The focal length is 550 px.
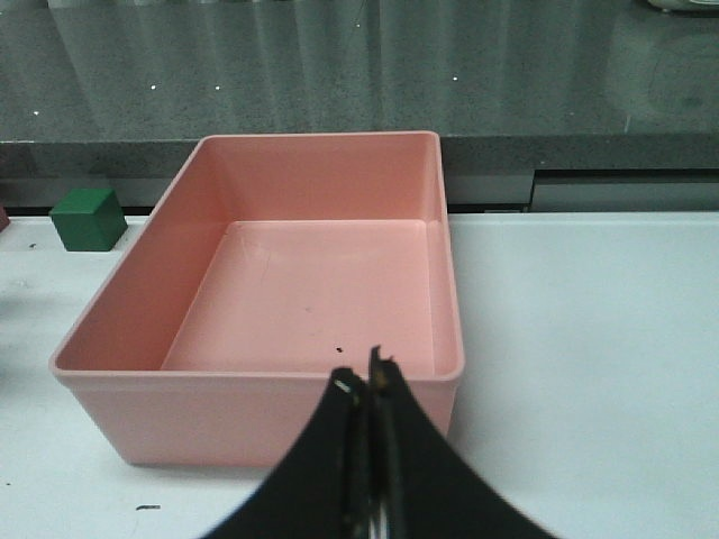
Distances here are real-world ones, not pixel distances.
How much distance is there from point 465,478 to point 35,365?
0.480 m

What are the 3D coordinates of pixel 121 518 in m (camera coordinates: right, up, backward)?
(-0.147, -0.165, -0.352)

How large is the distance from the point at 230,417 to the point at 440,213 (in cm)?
21.4

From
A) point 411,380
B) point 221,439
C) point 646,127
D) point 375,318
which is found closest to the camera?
point 411,380

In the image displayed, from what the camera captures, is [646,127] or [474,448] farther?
[646,127]

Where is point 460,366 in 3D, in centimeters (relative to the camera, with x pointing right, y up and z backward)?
(5.7, -6.0, -30.2)

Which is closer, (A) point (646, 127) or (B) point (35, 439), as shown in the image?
(B) point (35, 439)

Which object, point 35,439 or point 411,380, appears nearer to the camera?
point 411,380

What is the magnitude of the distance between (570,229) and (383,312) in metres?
0.229

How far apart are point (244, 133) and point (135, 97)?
185 mm

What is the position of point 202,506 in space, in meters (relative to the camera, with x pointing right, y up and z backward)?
(-0.098, -0.160, -0.355)

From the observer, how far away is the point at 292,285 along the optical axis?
0.519 m

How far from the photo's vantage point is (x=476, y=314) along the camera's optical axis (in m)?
0.481

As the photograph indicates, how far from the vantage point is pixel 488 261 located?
54.0 cm

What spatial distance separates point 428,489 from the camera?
0.071 m

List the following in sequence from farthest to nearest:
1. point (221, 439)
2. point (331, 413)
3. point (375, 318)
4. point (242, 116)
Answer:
point (242, 116) > point (375, 318) > point (221, 439) > point (331, 413)

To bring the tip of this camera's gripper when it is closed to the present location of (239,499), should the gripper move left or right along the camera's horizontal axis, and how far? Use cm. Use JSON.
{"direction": "left", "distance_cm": 7.8}

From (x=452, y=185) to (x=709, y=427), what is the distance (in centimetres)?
32.4

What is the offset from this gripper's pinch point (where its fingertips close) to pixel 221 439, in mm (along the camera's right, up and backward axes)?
(-88, -84, -235)

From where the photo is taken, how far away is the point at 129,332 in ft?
1.311

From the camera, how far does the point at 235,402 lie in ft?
1.066

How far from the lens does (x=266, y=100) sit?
652 millimetres

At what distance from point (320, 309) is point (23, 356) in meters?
0.252

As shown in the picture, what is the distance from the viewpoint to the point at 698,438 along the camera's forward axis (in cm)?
37.7

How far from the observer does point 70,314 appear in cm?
50.7

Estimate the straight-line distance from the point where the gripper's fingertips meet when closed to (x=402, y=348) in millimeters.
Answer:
339

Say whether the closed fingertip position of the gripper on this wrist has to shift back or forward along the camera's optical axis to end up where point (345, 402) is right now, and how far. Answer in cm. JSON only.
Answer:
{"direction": "back", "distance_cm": 2.1}
